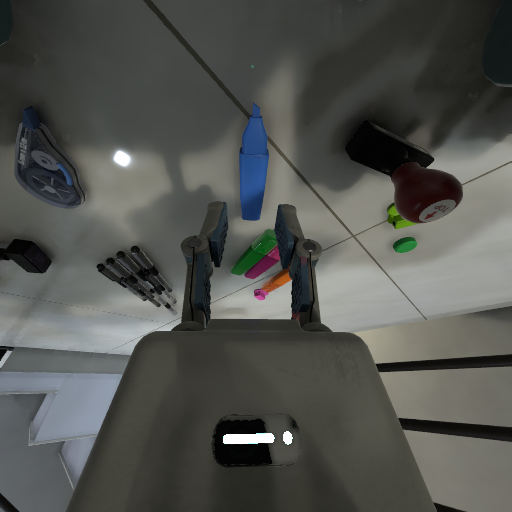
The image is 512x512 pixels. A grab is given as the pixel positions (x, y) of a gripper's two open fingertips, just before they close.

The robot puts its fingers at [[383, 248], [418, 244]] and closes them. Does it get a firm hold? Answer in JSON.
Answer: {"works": true}

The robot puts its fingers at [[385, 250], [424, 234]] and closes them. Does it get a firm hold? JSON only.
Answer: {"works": true}

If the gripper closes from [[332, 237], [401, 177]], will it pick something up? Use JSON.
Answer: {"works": false, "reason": "finger_hits_object"}

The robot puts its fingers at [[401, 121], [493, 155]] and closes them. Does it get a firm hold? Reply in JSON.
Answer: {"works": false, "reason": "slips"}

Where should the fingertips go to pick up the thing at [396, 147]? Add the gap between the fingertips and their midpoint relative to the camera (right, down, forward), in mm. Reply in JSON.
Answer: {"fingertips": [[384, 209], [452, 141]], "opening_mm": 52, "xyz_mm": [110, -53, 129]}

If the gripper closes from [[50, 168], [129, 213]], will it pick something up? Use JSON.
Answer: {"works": false, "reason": "finger_hits_object"}

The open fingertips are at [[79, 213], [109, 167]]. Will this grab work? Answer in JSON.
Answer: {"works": false, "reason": "slips"}

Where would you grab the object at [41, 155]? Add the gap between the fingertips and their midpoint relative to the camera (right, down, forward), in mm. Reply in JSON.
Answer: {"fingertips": [[0, 135], [100, 190]], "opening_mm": 67, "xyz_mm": [-180, -81, 166]}

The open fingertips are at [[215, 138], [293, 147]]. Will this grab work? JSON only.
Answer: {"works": true}

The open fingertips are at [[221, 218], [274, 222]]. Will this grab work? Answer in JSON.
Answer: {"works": false, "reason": "slips"}

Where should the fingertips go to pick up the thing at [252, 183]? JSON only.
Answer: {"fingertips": [[227, 170], [277, 174]]}

